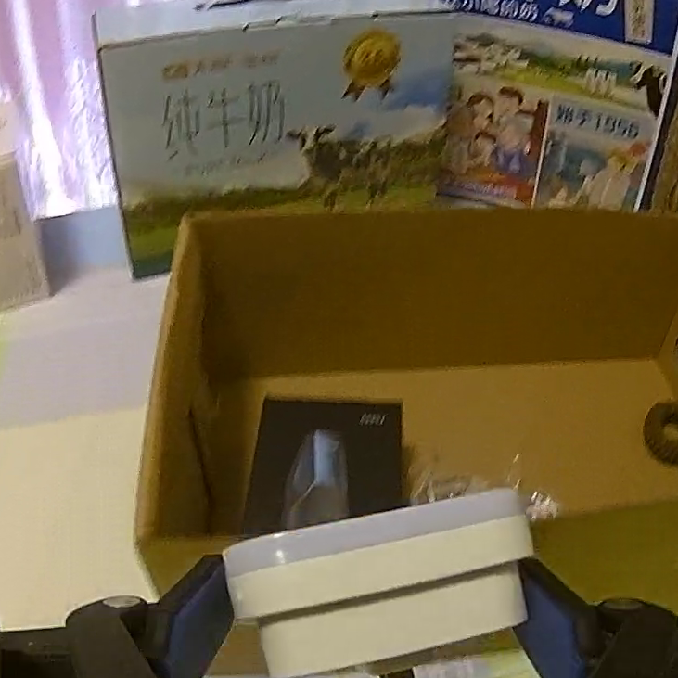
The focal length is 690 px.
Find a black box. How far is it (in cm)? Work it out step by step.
Position in the image: (358, 453)
Opposite edges: (251, 466), (402, 466)
Size in pixels = 402 - 251 = 151 px
Actual size ≈ 7.8 cm
Distance = focal length * actual size / size in pixels = 690 * 7.8 / 151 = 35.6 cm
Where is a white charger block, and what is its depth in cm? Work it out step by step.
Position in the image: (394, 586)
Opposite edges: (237, 619), (517, 563)
Size in pixels = sqrt((517 - 237)^2 + (619 - 563)^2) = 286 px
Actual size ≈ 5.3 cm
Distance = focal length * actual size / size in pixels = 690 * 5.3 / 286 = 12.8 cm
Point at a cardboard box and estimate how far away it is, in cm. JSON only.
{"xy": [261, 96], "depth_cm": 46.7}
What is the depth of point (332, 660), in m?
0.123
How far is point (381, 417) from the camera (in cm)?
38.3
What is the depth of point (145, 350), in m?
0.483
